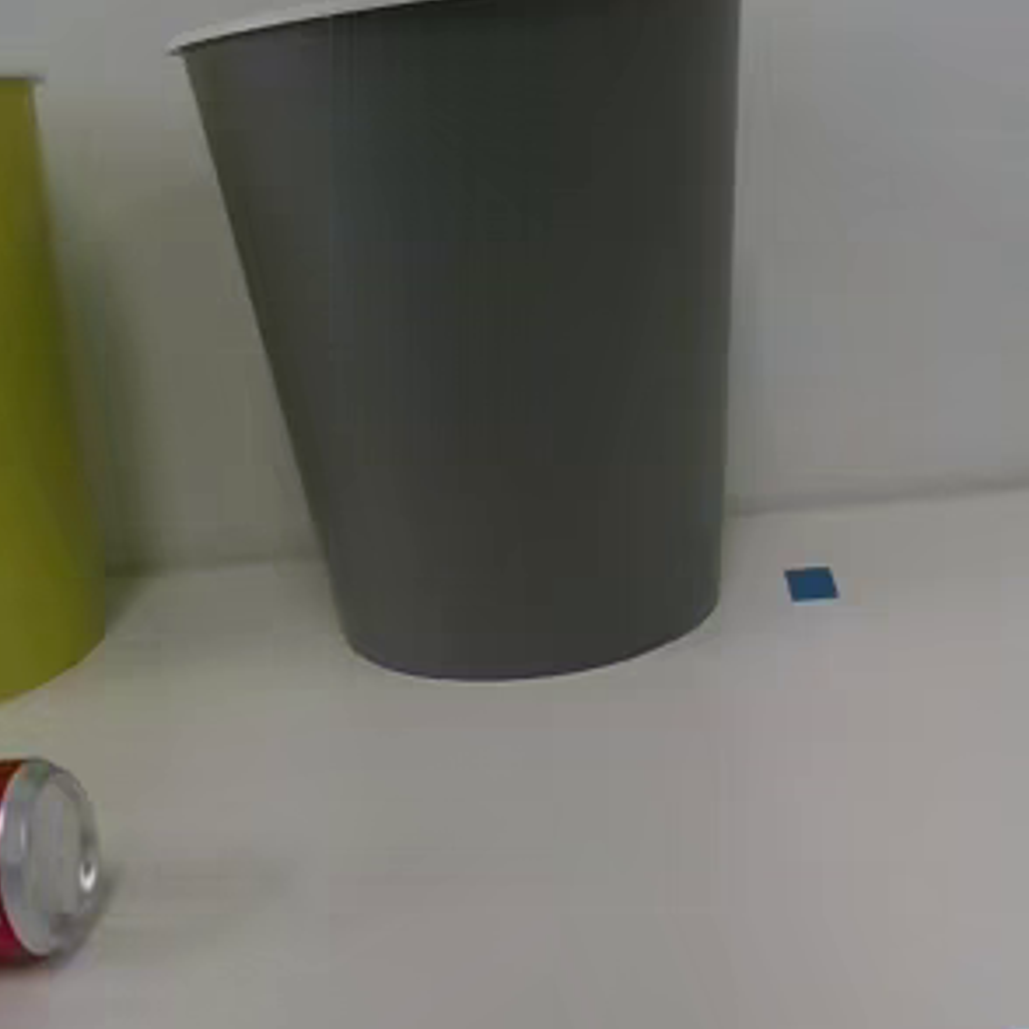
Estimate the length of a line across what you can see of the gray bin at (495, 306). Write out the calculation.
True size ≈ 16.4 cm
Edge pixels: (271, 358), (726, 308)
Apparent size = √((726 - 271)² + (358 - 308)²) = 458 px
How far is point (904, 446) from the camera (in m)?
0.65
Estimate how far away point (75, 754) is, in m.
0.49
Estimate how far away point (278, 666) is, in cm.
54.9
